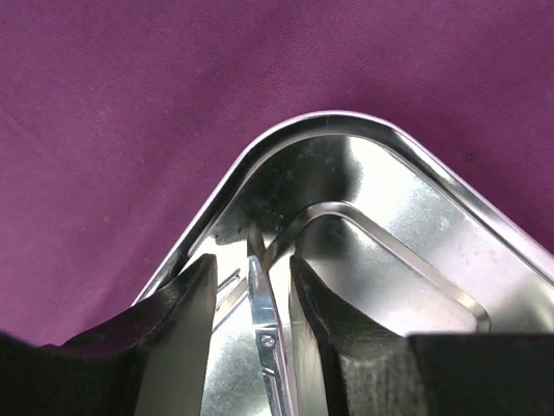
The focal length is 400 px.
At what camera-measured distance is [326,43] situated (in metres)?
0.128

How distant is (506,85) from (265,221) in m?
0.092

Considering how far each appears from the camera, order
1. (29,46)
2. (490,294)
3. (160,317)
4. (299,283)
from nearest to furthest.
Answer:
(160,317) < (299,283) < (29,46) < (490,294)

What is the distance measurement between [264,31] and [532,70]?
85 millimetres

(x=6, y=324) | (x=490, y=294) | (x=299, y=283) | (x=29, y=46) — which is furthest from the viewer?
(x=6, y=324)

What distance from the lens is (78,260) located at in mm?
166

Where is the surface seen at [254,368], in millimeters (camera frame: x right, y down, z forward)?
(-10, 72, 180)

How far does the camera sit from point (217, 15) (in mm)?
127

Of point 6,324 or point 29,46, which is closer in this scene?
point 29,46

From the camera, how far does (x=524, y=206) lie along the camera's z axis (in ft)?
0.470

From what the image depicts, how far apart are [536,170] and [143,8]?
0.141 meters

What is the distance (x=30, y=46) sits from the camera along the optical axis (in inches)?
5.31

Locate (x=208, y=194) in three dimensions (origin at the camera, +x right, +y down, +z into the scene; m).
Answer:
(-0.026, -0.005, 0.151)

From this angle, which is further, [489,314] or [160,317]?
[489,314]

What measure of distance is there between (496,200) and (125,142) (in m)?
0.134

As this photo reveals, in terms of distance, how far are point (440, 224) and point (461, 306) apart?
1.52 inches

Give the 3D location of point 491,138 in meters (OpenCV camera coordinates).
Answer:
(0.071, -0.023, 0.135)

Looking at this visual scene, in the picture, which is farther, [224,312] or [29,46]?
[224,312]

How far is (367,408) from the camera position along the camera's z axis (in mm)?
48

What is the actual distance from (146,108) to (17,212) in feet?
0.237

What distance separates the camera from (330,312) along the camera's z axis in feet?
0.298

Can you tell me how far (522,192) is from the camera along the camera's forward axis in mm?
141

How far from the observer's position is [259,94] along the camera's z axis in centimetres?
13.6
